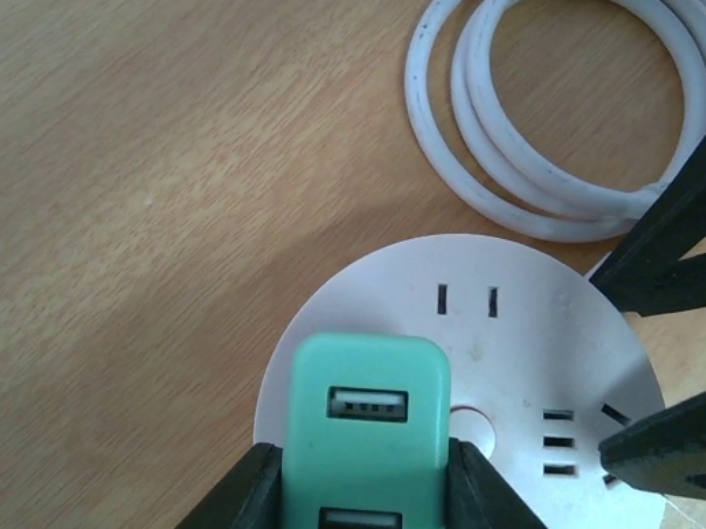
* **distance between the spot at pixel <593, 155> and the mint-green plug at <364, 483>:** 13.7cm.
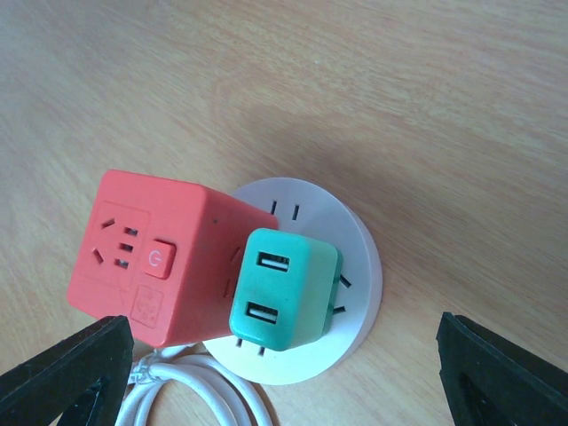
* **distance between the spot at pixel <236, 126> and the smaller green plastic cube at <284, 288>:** 14.7cm.
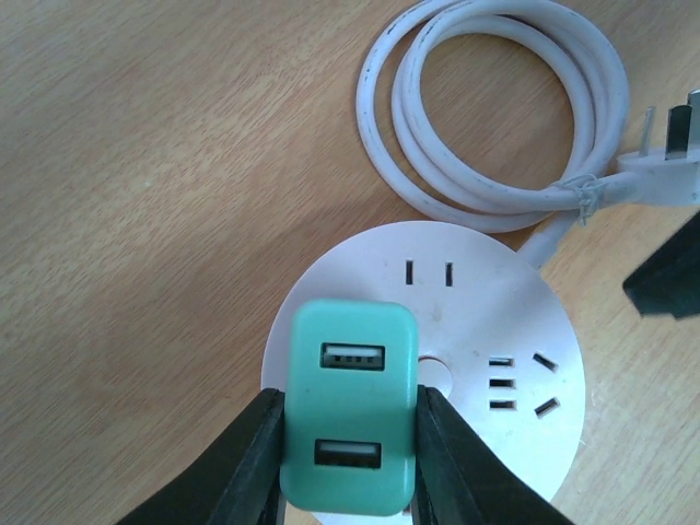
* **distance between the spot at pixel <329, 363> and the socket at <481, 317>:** 6.7cm.
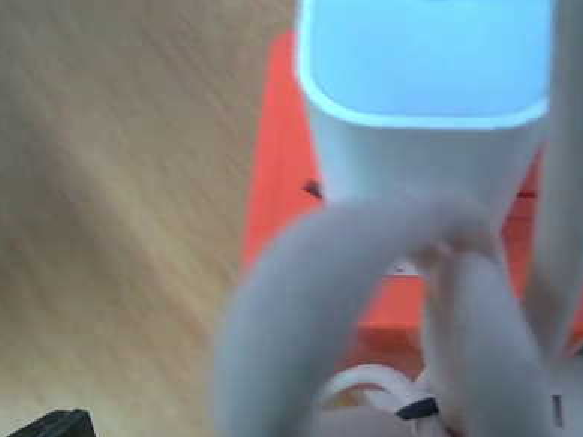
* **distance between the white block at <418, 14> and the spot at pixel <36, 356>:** 16.5cm.
